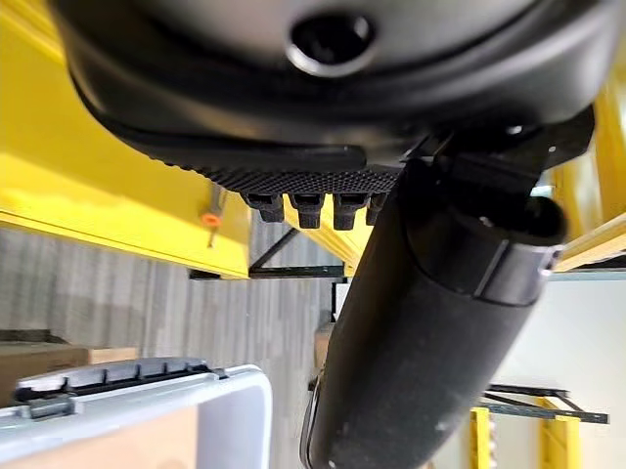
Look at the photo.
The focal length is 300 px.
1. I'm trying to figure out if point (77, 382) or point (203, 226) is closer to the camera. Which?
point (77, 382)
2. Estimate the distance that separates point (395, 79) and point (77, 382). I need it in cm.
31.5
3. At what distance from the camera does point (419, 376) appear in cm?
9.2
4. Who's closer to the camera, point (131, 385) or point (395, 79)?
point (395, 79)
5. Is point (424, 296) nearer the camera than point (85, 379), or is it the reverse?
point (424, 296)
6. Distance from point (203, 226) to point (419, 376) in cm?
65.2
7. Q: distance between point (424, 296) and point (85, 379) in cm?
29.5
